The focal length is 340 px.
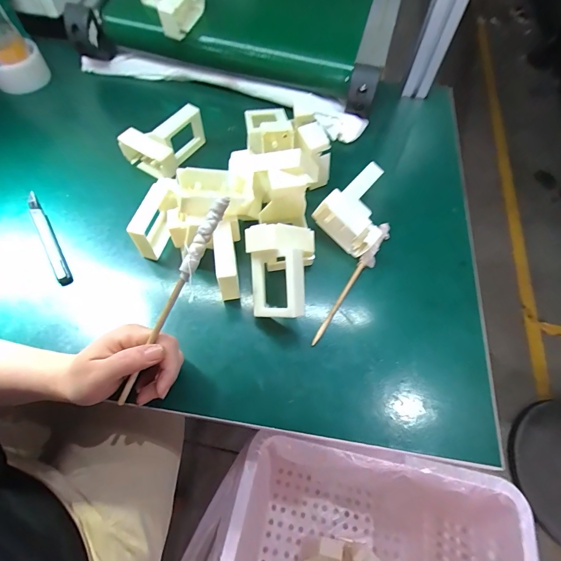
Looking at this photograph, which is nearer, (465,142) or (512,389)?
(512,389)

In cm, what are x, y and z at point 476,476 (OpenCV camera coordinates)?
(25.4, 25.5, 43.8)

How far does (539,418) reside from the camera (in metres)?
1.02

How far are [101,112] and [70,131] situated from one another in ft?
0.20

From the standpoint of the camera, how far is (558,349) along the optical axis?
114.3 cm

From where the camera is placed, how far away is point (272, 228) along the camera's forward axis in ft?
1.12

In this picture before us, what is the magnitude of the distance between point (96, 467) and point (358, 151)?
57.1 cm

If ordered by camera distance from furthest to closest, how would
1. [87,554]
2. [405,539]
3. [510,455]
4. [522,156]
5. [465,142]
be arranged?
[522,156]
[465,142]
[510,455]
[405,539]
[87,554]

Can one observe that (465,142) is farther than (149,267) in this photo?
Yes

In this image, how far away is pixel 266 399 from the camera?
0.34 metres

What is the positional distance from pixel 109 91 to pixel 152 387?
0.56 m

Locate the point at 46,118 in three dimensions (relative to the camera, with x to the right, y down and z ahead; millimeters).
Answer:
(-396, -274, 571)

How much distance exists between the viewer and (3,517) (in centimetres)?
33.8

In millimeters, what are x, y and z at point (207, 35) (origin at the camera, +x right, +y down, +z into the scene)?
(-111, -371, 510)

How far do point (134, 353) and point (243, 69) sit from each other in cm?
46.8

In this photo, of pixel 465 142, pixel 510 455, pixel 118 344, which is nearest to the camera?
pixel 118 344

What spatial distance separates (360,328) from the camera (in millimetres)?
382

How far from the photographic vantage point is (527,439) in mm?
988

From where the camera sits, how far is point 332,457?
0.45 meters

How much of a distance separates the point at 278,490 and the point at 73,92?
81.5cm

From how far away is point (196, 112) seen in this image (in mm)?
451

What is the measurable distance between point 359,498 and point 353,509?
0.86 inches

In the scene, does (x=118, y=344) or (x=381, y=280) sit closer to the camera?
(x=118, y=344)
